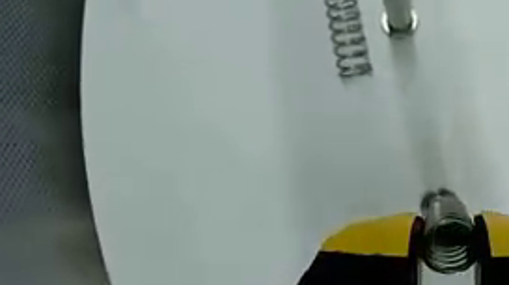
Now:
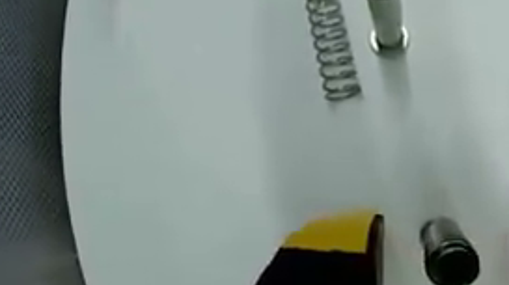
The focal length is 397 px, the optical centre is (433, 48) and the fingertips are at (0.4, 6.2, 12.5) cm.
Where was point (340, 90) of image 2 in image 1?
[352, 68]
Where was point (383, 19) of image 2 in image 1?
[394, 6]
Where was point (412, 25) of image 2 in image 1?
[421, 9]
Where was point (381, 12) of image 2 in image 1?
[393, 0]
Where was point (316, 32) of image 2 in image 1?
[331, 14]
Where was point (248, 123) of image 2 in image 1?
[265, 99]
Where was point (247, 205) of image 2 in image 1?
[261, 179]
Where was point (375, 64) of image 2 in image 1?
[386, 45]
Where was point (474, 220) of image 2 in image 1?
[473, 198]
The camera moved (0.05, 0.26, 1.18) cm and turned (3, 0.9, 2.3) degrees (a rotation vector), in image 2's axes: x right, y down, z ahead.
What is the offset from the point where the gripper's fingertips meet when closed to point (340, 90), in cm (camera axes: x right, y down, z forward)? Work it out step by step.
In image 1: (352, 68)
Lens distortion: small
Without the rotation = (352, 68) rotated by (-3, -0.9, -2.3) degrees = (346, 92)
Disparity in x = 346 - 340 = 6 px, too small to triangulate
Estimated depth: about 16.4 cm
Right of the camera: about -4.0 cm
Down from the camera: about 1.8 cm
From the fingertips = (right, down, depth) - fingertips = (-4.0, 1.8, 16.4) - (0.4, 6.2, 12.5) = (-4.4, -4.4, 3.9) cm
Would closing now pinch that exact spot? no
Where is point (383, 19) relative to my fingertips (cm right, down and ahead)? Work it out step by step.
In image 1: (394, 6)
Lens distortion: too large to triangulate
Estimated depth: about 14.1 cm
Right of the camera = (x - centre x) * depth / focal length = (383 - 433) * 14.1 / 397 = -1.8 cm
Down from the camera = (y - centre y) * depth / focal length = (19 - 48) * 14.1 / 397 = -1.0 cm
From the fingertips = (right, down, depth) - fingertips = (-1.8, -1.0, 14.1) - (0.4, 6.2, 12.5) = (-2.2, -7.2, 1.6) cm
Would closing now pinch that exact spot? no
